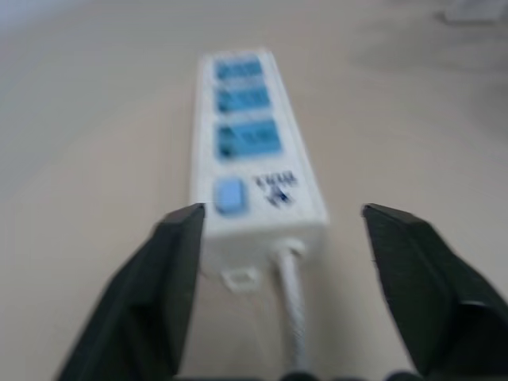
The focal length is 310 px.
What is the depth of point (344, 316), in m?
0.128
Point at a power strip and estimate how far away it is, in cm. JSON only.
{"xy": [252, 176], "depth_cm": 14.6}
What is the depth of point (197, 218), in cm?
9.6
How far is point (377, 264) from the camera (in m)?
0.096
